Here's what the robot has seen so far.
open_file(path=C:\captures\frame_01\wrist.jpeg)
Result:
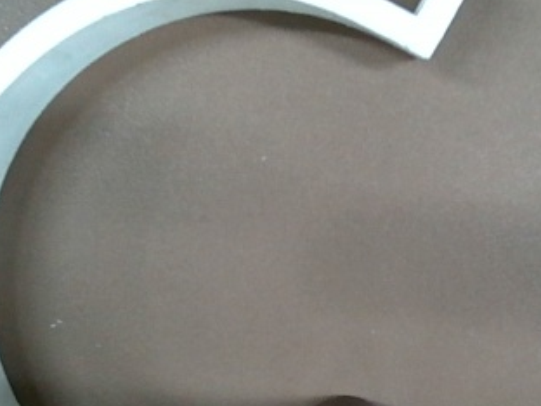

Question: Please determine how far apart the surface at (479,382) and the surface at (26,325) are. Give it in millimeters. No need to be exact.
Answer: 124 millimetres

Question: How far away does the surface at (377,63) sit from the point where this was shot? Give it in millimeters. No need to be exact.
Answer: 177 millimetres

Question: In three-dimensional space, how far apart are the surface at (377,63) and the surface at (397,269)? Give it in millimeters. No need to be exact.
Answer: 54 millimetres

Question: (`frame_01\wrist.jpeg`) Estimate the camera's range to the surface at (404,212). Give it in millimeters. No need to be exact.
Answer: 178 millimetres

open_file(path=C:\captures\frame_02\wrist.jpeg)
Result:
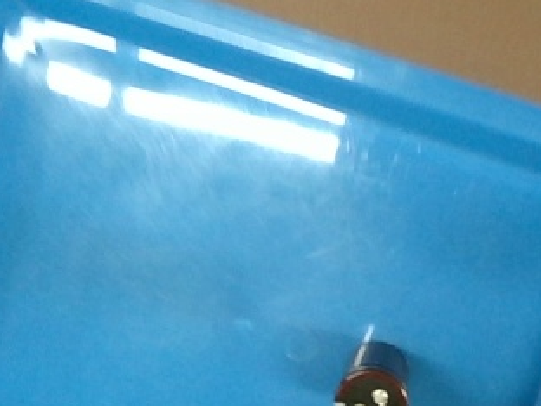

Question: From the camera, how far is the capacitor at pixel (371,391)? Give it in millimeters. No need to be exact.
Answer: 256 millimetres

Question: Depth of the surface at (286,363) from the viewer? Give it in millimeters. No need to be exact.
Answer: 312 millimetres

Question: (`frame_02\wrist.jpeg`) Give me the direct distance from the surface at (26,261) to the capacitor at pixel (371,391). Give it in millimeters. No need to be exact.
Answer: 179 millimetres

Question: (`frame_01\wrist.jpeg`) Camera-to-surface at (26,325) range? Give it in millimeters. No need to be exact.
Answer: 189 millimetres

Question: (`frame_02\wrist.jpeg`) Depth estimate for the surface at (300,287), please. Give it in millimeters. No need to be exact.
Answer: 308 millimetres

